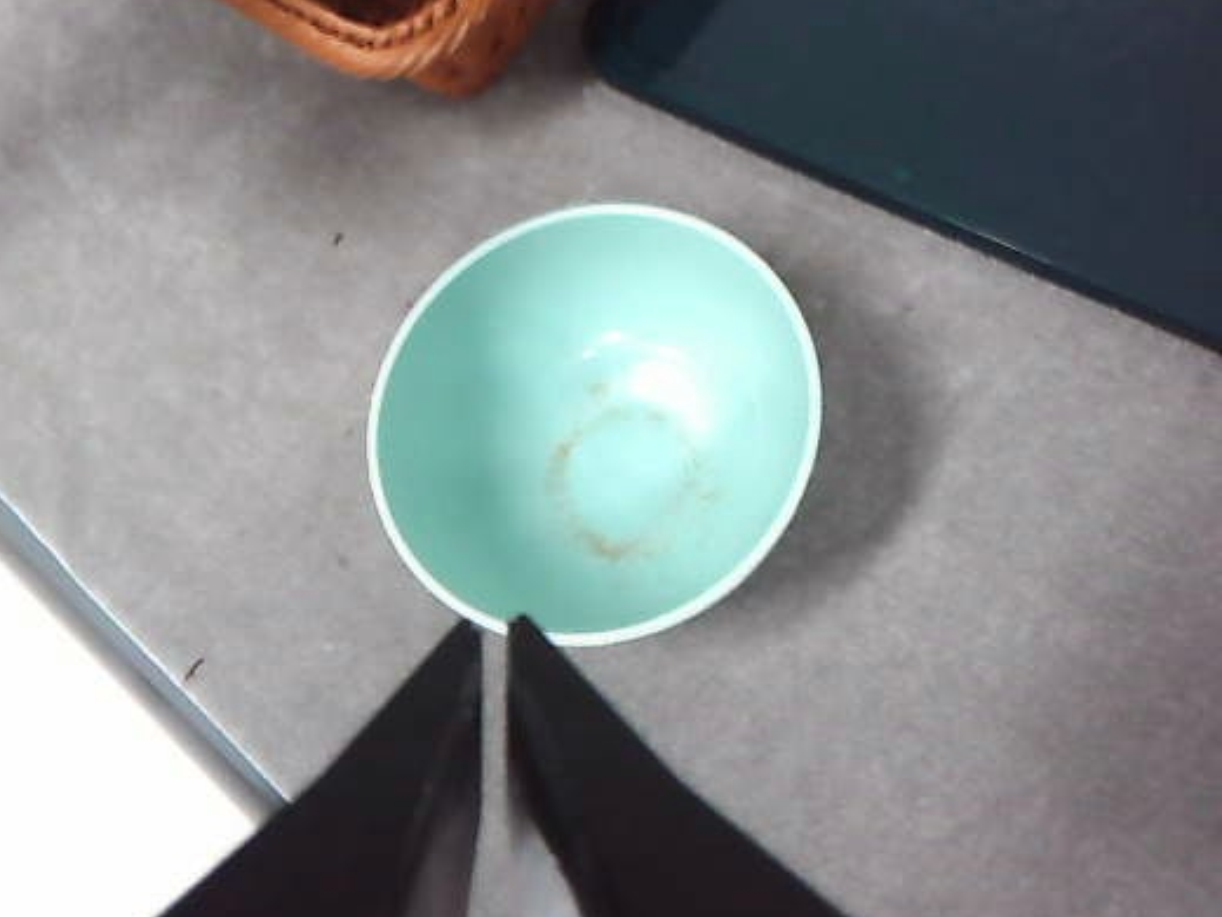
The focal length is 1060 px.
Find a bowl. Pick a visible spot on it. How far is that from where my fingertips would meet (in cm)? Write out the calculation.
Where the fingertips would meet: at (496, 653), depth ~ 12.3 cm
Bowl: at (593, 438), depth ~ 32.7 cm
Forward = object depth - fingertip depth = 32.7 - 12.3 = 20.4 cm
Right of the fingertips ~ 3.2 cm
Down from the fingertips ~ -1.7 cm
Distance = sqrt(forward**2 + right**2 + down**2) = sqrt(20.4**2 + 3.2**2 + (-1.7)**2) = 20.7 cm
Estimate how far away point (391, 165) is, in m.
0.40
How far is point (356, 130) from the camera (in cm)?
40.7
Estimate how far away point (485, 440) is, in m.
0.32
